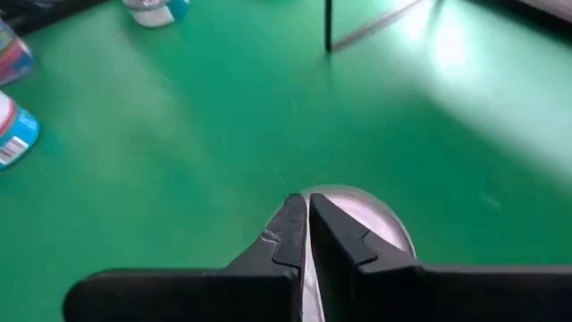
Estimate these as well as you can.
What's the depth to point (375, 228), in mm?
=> Roughly 223 mm from the viewpoint.
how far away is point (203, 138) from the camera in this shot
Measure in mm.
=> It's about 299 mm away.
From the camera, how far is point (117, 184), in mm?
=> The depth is 281 mm.
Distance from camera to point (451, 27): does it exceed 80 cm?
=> No
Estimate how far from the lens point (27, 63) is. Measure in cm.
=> Around 39.3 cm.
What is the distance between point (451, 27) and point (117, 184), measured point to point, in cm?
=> roughly 40.8 cm
